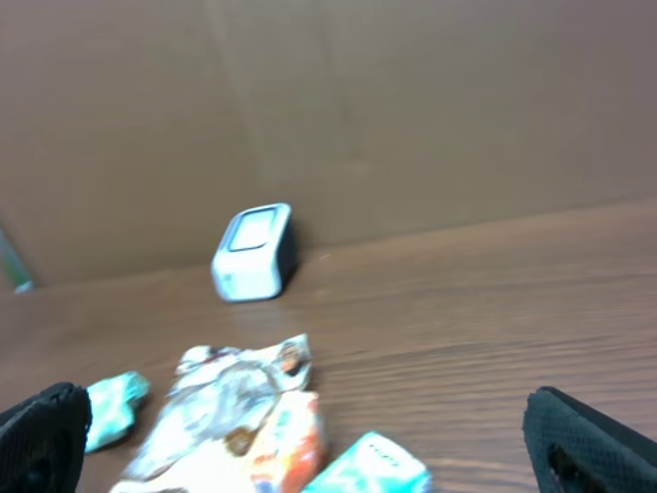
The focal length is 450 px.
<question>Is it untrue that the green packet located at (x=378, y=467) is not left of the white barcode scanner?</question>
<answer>No</answer>
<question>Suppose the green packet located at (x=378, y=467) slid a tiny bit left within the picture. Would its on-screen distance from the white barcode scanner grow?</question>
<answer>No</answer>
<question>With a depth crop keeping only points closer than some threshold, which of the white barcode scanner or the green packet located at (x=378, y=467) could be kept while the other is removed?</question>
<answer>The green packet</answer>
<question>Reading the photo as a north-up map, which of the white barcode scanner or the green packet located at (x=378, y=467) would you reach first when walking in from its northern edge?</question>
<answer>The white barcode scanner</answer>
